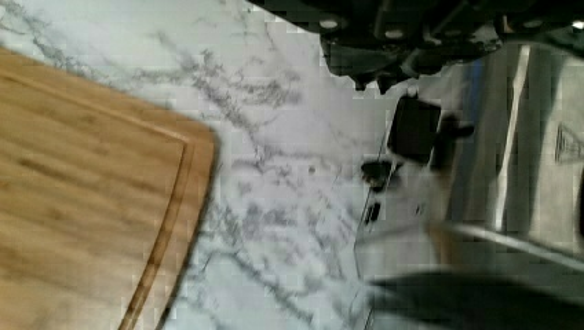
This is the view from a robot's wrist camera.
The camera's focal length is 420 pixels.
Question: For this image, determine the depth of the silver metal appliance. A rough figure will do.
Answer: The depth is 212 millimetres.

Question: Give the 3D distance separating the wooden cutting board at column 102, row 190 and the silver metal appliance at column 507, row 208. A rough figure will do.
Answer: It comes to 294 millimetres.

